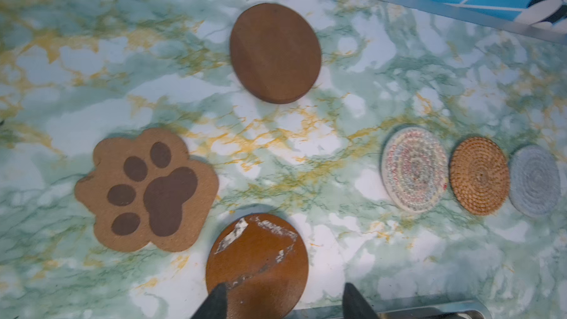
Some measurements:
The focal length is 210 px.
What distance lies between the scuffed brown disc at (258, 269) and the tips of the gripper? 138mm.
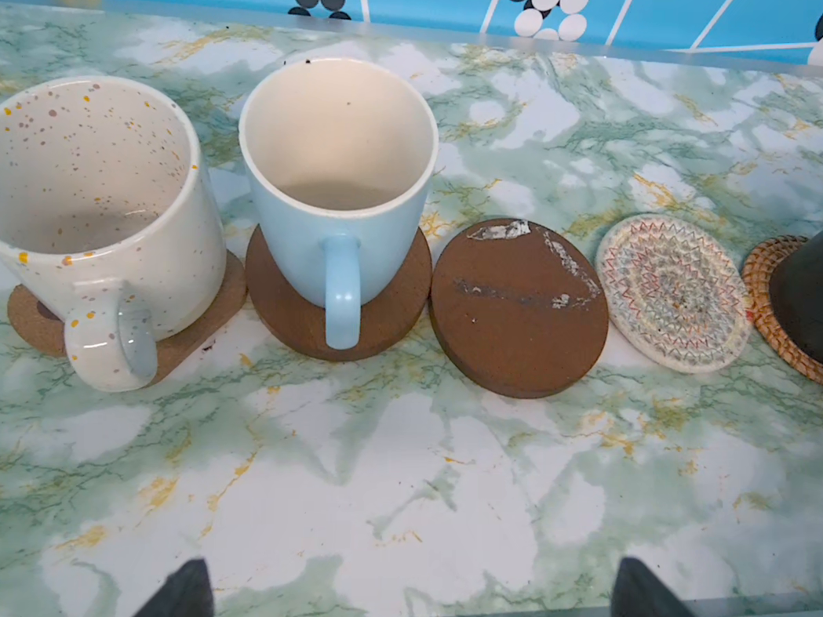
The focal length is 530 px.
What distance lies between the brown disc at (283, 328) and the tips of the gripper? 208mm.
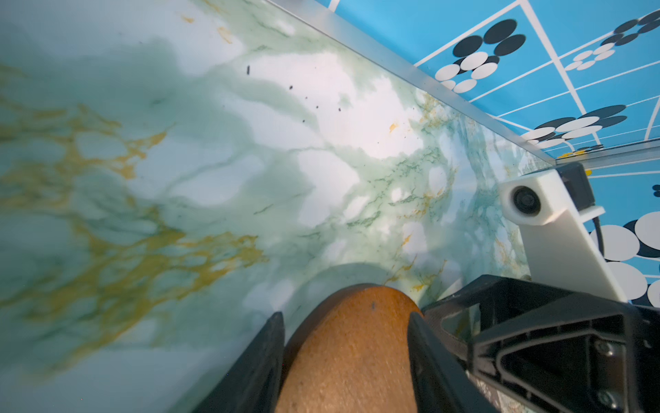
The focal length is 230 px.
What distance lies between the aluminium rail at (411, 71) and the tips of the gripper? 213mm.
